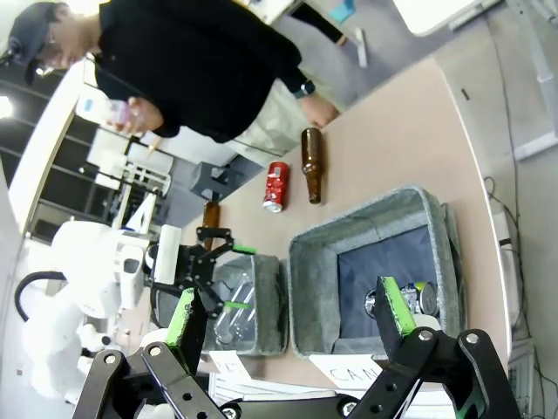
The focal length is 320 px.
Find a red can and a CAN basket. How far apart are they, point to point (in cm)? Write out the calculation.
Red can: at (277, 185), depth ≈ 80.3 cm
CAN basket: at (314, 279), depth ≈ 59.2 cm
Gap in the image plane ≈ 20.9 cm
Depth gap = 80.3 - 59.2 = 21.1 cm
Straight-line distance = √(gap in the image plane² + depth gap²) = √(20.9² + 21.1²) = 29.7 cm
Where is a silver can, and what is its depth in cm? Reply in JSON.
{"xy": [426, 298], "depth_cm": 39.4}
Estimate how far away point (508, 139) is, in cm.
114.1
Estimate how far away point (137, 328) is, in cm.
196.5
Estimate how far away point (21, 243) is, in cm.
400.6
